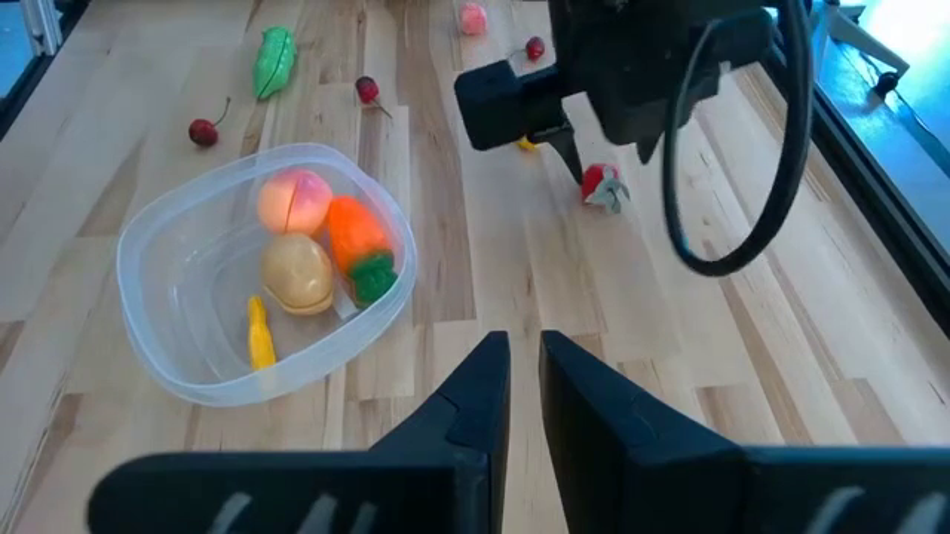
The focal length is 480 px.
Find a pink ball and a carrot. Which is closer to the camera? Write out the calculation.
Pink ball: at (480, 22), depth ~ 51.0 cm
Carrot: at (361, 245), depth ~ 31.7 cm
Compare the depths: 31.7 < 51.0
Answer: carrot
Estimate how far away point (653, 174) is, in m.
0.408
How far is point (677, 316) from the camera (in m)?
0.336
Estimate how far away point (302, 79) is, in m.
0.474
